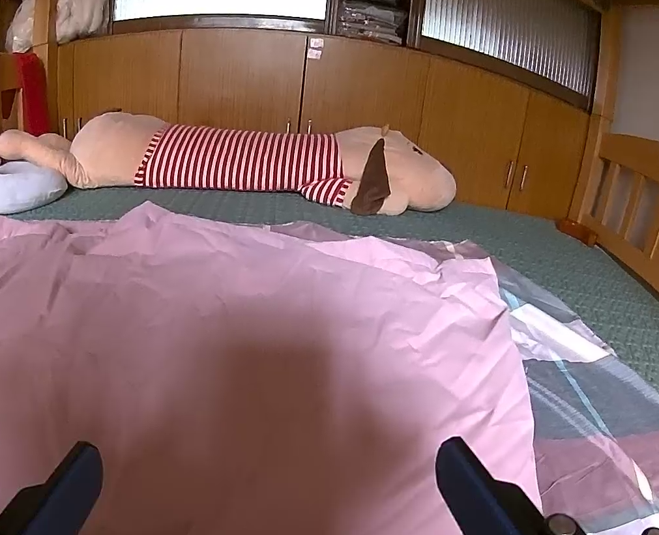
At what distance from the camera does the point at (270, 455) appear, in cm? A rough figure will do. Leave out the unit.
20
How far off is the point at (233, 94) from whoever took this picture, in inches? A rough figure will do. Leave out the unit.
45
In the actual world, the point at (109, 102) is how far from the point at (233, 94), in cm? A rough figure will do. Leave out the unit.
41
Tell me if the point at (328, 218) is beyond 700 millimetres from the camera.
Yes
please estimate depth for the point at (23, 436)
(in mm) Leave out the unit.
169
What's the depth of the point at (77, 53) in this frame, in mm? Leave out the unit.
992
